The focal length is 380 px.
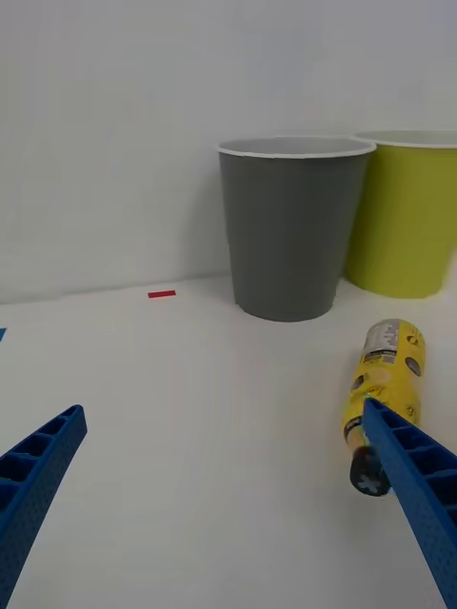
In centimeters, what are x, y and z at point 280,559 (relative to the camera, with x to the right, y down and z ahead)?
(3.6, 17.3, 25.4)

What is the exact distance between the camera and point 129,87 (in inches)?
19.61

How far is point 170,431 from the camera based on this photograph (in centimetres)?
35.5

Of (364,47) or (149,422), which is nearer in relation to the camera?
(149,422)

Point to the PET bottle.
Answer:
(386, 396)

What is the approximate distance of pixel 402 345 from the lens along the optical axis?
379mm

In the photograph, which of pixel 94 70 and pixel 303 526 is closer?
pixel 303 526

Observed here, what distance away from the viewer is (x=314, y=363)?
1.461 feet

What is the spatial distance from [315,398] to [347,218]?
230 mm

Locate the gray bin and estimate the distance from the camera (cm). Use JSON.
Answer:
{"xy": [286, 238], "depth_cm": 46.0}

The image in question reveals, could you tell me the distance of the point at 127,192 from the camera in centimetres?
56.3

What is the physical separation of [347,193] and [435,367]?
228 millimetres

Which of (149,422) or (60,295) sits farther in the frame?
(60,295)

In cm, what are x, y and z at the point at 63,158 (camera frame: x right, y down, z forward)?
(-22.8, -20.6, 51.8)

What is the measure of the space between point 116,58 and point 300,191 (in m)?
0.301

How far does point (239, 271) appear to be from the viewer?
1.737ft

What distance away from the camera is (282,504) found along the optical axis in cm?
28.8

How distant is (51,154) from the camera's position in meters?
0.512

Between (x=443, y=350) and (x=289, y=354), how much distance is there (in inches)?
7.50
